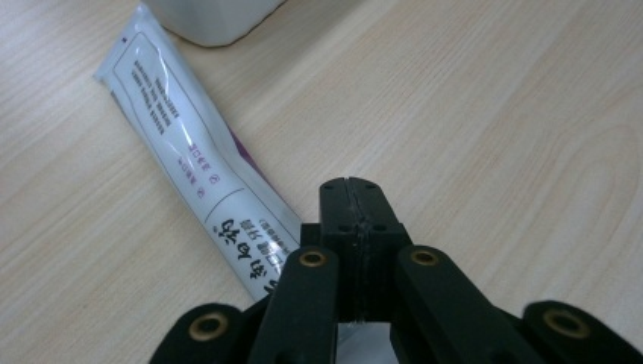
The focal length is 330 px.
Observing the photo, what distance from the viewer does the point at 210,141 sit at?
124mm

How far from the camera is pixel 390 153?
5.76 inches

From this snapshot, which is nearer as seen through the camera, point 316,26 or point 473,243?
point 473,243

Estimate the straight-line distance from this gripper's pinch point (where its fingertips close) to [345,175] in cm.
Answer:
3.1

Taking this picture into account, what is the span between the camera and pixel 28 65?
18.3cm

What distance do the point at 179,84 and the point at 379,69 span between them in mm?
96

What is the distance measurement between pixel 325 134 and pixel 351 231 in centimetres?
8.0

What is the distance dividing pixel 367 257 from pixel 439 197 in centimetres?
6.9

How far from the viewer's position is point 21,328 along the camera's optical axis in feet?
0.405

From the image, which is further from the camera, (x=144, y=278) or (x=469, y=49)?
(x=469, y=49)

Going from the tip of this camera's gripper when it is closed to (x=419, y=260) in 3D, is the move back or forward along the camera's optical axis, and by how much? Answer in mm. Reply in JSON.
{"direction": "back", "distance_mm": 41}

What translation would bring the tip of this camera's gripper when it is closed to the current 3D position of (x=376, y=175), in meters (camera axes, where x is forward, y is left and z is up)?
(0.029, -0.014, 0.010)

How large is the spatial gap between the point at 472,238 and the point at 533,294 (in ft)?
0.091

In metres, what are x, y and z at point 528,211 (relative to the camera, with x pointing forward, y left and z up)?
(0.132, -0.083, -0.012)

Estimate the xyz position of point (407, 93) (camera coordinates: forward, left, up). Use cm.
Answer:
(16.0, -4.2, 4.3)

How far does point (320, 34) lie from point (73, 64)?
0.454 ft

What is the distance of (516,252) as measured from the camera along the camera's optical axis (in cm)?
12.5

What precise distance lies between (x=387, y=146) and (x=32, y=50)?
0.683 ft

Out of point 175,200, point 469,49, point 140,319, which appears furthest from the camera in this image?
point 469,49

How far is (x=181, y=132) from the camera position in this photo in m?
0.126

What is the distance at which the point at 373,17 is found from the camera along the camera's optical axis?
7.24 inches

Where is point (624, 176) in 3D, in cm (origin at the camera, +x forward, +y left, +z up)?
(13.6, -12.6, 0.2)

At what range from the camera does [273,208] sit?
12.0 cm

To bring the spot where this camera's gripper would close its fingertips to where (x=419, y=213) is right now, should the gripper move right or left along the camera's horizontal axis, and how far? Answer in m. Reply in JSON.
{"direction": "right", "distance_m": 0.030}

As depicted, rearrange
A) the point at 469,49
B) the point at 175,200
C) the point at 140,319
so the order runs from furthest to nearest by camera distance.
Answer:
the point at 469,49 > the point at 175,200 > the point at 140,319

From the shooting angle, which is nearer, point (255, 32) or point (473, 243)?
point (473, 243)

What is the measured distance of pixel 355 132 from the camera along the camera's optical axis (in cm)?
15.2
